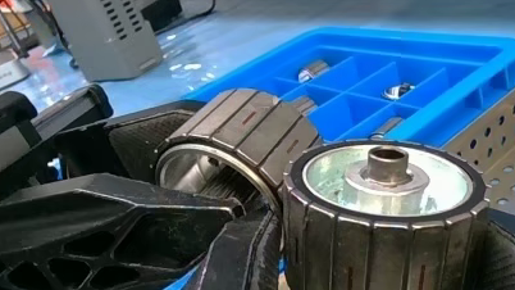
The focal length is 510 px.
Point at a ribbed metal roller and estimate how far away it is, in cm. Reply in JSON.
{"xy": [384, 234], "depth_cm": 7.6}
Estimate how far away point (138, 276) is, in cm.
10.5
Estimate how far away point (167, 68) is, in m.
0.759
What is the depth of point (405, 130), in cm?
27.0
